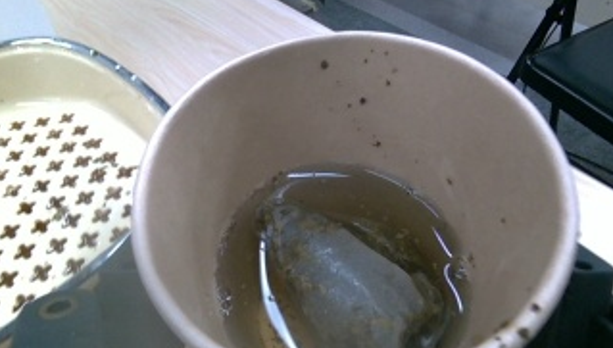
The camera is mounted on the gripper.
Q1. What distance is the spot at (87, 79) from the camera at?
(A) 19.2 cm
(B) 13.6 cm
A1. (A) 19.2 cm

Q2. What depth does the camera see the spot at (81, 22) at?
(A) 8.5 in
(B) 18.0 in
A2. (B) 18.0 in

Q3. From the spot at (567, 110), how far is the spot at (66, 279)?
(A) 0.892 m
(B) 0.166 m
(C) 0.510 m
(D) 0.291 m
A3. (A) 0.892 m

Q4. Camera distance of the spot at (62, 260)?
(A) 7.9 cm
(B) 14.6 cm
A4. (B) 14.6 cm

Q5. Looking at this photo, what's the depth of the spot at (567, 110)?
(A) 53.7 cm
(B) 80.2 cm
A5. (B) 80.2 cm

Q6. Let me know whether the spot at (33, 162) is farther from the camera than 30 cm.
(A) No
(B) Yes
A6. (A) No

